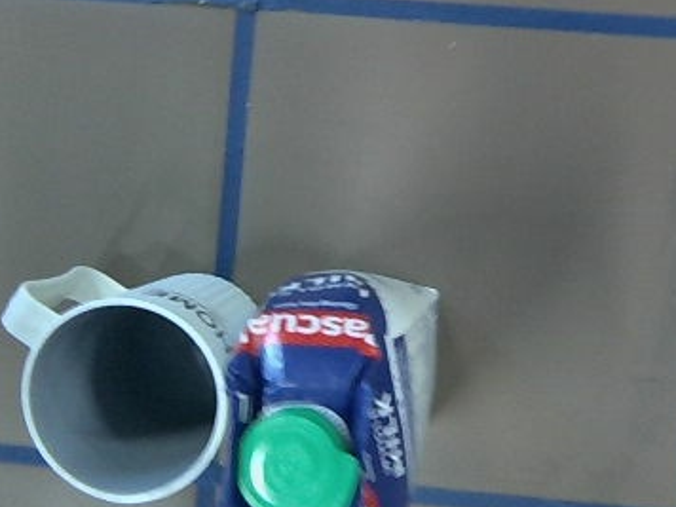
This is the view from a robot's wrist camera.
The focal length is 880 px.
closer one (the spot at pixel (266, 420), the spot at pixel (135, 413))	the spot at pixel (266, 420)
closer one (the spot at pixel (386, 394), the spot at pixel (580, 175))	the spot at pixel (386, 394)
straight-line distance the spot at pixel (363, 75) to the spot at pixel (266, 420)	0.220 m
depth at the spot at pixel (363, 75)	0.426 m
the spot at pixel (384, 111) depth from viewpoint	0.427 m
